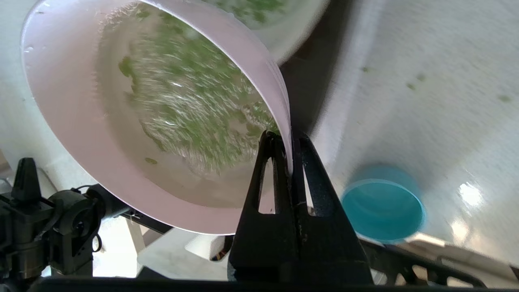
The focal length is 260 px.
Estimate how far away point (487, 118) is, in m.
0.317
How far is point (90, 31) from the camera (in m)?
0.118
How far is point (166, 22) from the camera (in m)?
0.124
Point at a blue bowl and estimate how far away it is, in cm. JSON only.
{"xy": [382, 206], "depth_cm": 40.8}
